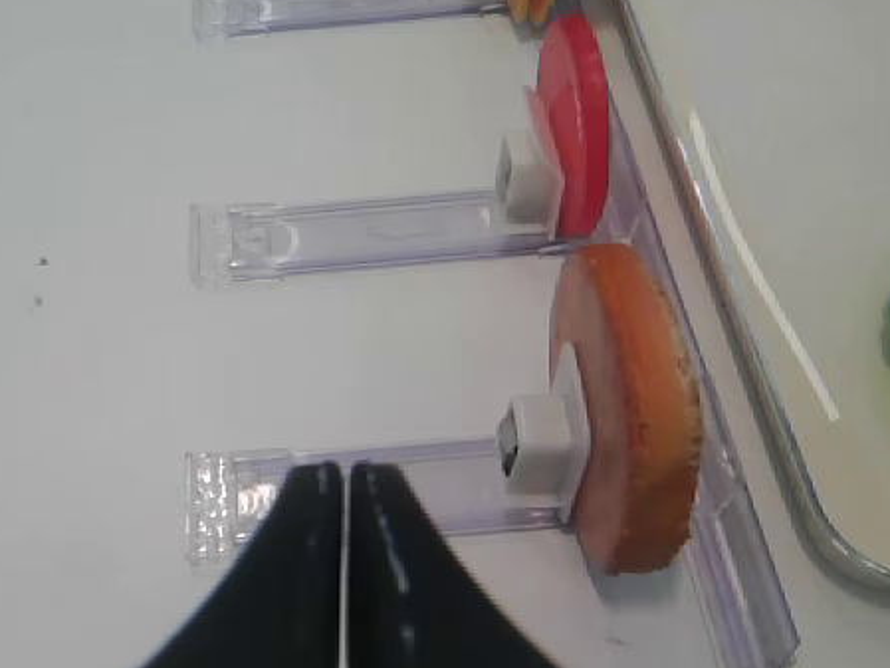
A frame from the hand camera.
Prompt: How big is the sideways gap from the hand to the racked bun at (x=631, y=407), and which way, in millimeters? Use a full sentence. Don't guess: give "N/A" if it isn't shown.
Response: The TCP must translate sideways to align with the racked bun at (x=631, y=407), by 77 mm right.

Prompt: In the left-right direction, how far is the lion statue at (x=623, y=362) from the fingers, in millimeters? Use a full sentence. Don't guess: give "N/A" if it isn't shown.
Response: N/A

